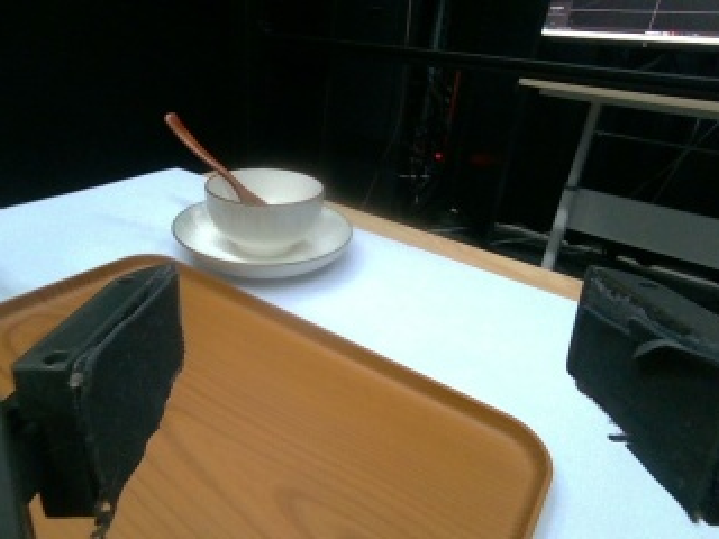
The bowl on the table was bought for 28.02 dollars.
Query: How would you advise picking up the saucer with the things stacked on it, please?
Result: Keep it level, lifting slowly.
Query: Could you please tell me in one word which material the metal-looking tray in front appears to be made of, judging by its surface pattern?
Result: Wood
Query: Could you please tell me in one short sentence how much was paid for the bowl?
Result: The bowl cost 28.02 dollars.
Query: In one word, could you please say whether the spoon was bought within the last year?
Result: Unknown
Query: Which is farther out, the bowl near <266, 207> or the surface at <99, 48>?
Result: The surface at <99, 48> is the farther one.
